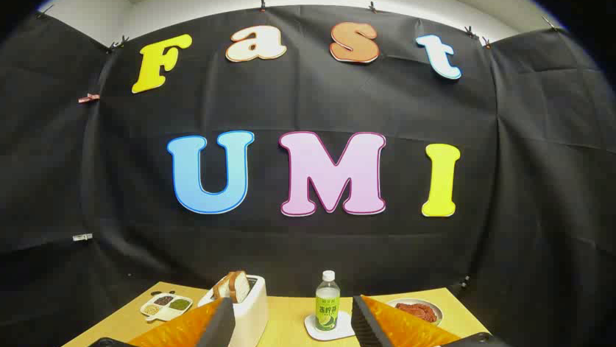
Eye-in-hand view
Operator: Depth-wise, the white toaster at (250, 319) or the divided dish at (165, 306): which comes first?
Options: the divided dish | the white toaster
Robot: the white toaster
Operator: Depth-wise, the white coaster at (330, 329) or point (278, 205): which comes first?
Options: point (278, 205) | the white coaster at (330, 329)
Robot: the white coaster at (330, 329)
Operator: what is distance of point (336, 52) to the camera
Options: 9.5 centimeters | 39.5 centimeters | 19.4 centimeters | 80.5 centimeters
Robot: 80.5 centimeters
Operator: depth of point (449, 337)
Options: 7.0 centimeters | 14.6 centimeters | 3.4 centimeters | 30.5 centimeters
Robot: 7.0 centimeters
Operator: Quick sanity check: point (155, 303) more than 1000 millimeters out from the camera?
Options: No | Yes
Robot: No
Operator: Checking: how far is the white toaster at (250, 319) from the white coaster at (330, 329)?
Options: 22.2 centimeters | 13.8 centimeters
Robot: 22.2 centimeters
